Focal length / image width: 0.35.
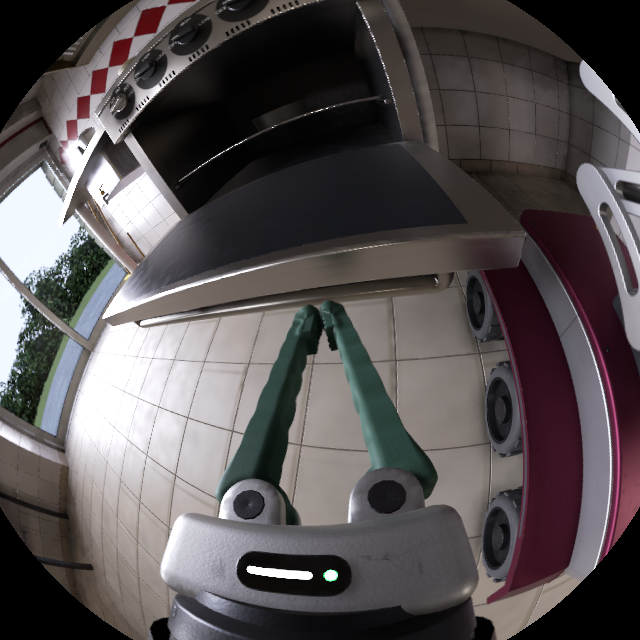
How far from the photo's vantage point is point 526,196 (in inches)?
24.33

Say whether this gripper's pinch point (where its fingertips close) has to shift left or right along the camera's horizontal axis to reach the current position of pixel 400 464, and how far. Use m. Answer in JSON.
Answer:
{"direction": "right", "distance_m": 0.021}

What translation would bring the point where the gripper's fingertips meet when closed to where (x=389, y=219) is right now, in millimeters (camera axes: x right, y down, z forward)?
(55, -80, -12)

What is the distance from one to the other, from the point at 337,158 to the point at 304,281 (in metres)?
0.32

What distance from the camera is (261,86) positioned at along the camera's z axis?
1.907ft

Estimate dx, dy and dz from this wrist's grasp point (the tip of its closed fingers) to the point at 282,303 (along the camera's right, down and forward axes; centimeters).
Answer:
(-4.7, -1.9, 9.8)

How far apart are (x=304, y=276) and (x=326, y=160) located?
1.064 ft

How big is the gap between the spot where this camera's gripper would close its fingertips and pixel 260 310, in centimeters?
14.0

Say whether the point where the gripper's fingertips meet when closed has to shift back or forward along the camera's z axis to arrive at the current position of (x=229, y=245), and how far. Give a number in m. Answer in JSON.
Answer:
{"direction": "forward", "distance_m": 0.062}

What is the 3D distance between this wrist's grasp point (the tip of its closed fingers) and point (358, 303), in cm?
44.4

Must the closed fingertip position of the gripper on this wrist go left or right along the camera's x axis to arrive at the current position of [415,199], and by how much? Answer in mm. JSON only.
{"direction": "right", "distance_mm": 86}

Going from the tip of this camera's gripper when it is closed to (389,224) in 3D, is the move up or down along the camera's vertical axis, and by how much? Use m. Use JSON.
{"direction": "up", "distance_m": 0.074}

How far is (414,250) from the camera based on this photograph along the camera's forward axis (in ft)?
0.48

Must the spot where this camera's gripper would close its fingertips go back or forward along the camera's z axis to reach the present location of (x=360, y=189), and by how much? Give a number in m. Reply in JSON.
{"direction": "forward", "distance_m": 0.043}

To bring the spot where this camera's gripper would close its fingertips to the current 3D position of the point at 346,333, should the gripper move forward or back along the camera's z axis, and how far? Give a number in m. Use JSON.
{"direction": "back", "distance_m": 0.049}

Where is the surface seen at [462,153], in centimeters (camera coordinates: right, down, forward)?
(76.0, -88.8, 78.2)

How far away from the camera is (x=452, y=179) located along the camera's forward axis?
0.18 m

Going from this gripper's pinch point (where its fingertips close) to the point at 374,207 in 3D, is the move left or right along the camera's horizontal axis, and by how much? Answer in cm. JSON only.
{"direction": "right", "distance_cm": 4.9}

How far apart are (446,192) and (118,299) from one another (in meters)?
0.60

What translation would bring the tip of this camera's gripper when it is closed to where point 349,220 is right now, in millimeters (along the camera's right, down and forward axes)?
(25, -85, 5)
